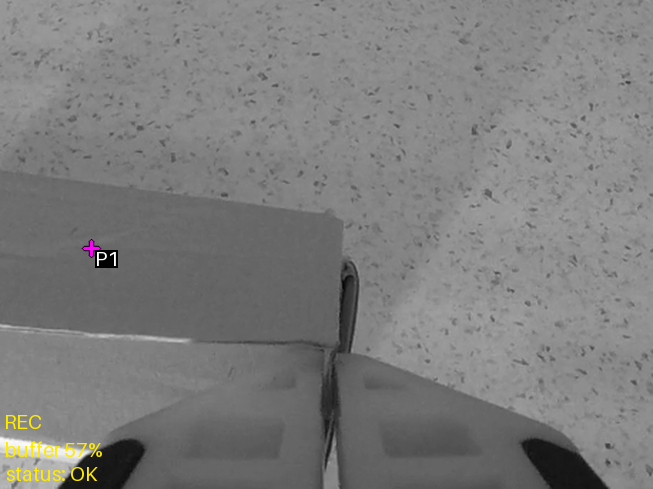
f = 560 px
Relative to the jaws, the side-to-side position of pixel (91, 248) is 44 mm left.
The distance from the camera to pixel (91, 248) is 102 mm.
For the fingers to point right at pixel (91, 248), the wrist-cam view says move up.
